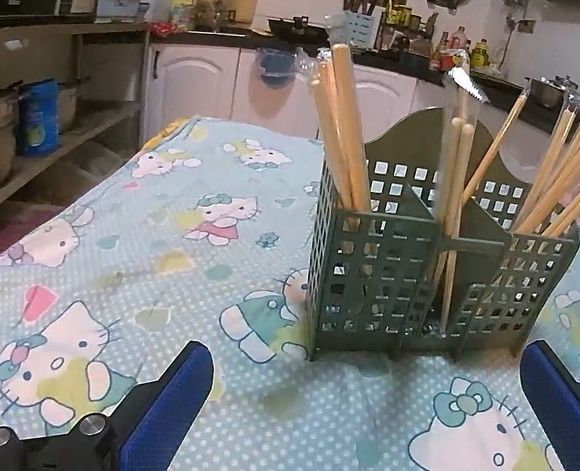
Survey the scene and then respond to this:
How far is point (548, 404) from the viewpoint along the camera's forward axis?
7.4 cm

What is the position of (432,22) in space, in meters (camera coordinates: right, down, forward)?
(0.769, -1.252, 1.846)

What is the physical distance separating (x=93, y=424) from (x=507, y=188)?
299 millimetres

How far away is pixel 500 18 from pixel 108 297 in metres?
2.312

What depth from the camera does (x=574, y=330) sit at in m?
0.277

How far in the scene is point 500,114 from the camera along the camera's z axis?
3.102ft

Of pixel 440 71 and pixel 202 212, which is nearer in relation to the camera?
pixel 202 212

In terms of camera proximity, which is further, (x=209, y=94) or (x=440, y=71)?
(x=440, y=71)

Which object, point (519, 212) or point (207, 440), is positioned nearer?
point (207, 440)

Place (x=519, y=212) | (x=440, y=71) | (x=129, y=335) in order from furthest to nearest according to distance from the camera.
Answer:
(x=440, y=71) > (x=519, y=212) > (x=129, y=335)

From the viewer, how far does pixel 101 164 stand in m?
1.235

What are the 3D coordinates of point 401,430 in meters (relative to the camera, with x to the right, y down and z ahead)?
(0.060, 0.113, 0.192)

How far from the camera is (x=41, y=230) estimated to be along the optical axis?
0.308 m

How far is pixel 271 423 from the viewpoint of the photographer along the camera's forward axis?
191 mm

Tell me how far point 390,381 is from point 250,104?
5.119ft

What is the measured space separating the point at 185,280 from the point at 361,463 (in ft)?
0.617

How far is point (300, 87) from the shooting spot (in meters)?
1.577

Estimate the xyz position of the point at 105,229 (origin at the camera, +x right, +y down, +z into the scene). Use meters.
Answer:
(-0.181, -0.006, 0.339)

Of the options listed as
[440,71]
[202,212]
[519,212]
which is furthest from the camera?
[440,71]

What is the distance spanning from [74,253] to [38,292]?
5.6 cm

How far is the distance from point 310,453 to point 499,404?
5.22 inches

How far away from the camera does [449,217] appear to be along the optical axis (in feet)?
0.631

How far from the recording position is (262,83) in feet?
5.142
